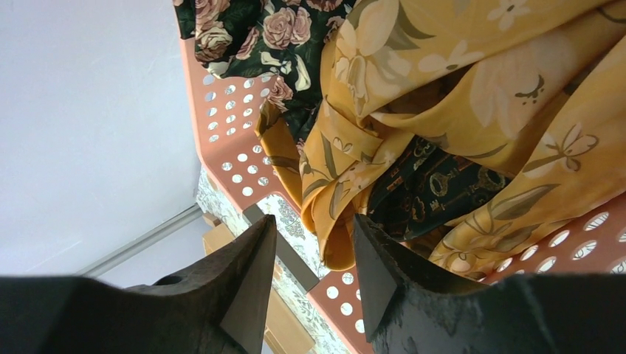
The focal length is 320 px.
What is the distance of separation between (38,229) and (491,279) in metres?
0.546

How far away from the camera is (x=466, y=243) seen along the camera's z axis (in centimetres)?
12.9

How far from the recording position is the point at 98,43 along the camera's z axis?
24.2 cm

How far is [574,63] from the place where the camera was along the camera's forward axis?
8.6cm

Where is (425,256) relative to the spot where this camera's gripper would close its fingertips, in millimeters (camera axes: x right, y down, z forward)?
(54, 19, 6)

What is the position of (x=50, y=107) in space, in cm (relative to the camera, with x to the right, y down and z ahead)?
(-22.4, -6.2, 26.6)

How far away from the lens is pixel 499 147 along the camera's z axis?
0.099 meters

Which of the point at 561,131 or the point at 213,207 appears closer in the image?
the point at 561,131

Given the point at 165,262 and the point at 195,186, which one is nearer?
the point at 195,186

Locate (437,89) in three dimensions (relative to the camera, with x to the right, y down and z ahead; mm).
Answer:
(41, -31, 106)

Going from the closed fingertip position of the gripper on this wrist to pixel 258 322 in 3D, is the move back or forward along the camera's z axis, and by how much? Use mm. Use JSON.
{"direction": "back", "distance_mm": 45}

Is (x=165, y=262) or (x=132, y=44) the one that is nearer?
(x=132, y=44)

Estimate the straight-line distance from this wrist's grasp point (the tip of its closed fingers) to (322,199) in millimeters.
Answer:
30

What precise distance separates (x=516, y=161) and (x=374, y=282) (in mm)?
60

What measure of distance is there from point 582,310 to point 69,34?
29.9 centimetres

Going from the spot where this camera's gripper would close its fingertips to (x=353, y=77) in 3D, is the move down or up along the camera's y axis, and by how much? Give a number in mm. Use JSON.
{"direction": "up", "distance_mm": 55}

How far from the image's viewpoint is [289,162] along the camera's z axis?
0.768ft

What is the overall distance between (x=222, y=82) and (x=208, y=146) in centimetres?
6.1

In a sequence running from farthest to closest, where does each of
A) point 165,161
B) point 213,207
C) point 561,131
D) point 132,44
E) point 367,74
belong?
1. point 213,207
2. point 165,161
3. point 132,44
4. point 367,74
5. point 561,131

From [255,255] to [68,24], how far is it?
0.755 feet

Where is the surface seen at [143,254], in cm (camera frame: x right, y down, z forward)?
(-44.2, 18.8, 81.3)

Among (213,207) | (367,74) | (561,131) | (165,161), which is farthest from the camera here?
(213,207)

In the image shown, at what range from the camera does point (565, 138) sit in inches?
3.40

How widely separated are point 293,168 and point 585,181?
0.570 feet

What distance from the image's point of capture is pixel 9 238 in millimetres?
410

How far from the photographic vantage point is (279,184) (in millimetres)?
266

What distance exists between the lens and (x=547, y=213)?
0.350 feet
